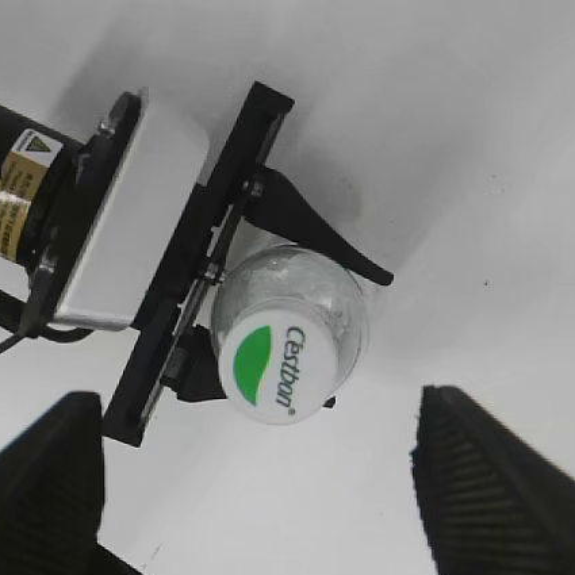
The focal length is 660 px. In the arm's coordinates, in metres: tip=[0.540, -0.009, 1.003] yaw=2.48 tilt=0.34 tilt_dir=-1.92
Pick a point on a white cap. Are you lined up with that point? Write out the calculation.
White cap: pixel (276, 357)
Where the gripper would land: (281, 379)
Gap right in the picture ≈ -0.001 m
Gap up in the picture ≈ 0.005 m
Picture right, in the arm's axes = (cos(yaw), sin(yaw)) = (cos(2.48), sin(2.48)) = (-0.789, 0.614)
Picture up, in the arm's axes = (-sin(yaw), cos(yaw)) = (-0.614, -0.789)
Move = gap right × picture right + gap up × picture up = -0.001 × (-0.789, 0.614) + 0.005 × (-0.614, -0.789) = (-0.002, -0.005) m
New position = tip + move = (0.540, -0.009) + (-0.002, -0.005) = (0.538, -0.014) m
Distance to move = √((-0.002)² + (-0.005)²) = 0.005 m
Lined up (within 0.02 m)? 0.005 < 0.02, so yes
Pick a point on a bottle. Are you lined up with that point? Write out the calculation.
Bottle: pixel (288, 310)
Where the gripper would land: (281, 379)
Gap right in the picture ≈ 0.002 m
Gap up in the picture ≈ 0.017 m
Picture right, in the arm's axes = (cos(yaw), sin(yaw)) = (cos(2.48), sin(2.48)) = (-0.789, 0.614)
Picture up, in the arm's axes = (-sin(yaw), cos(yaw)) = (-0.614, -0.789)
Move = gap right × picture right + gap up × picture up = 0.002 × (-0.789, 0.614) + 0.017 × (-0.614, -0.789) = (-0.012, -0.012) m
New position = tip + move = (0.540, -0.009) + (-0.012, -0.012) = (0.528, -0.021) m
Distance to move = √((-0.012)² + (-0.012)²) = 0.017 m
Lined up (within 0.02 m)? 0.017 < 0.02, so yes
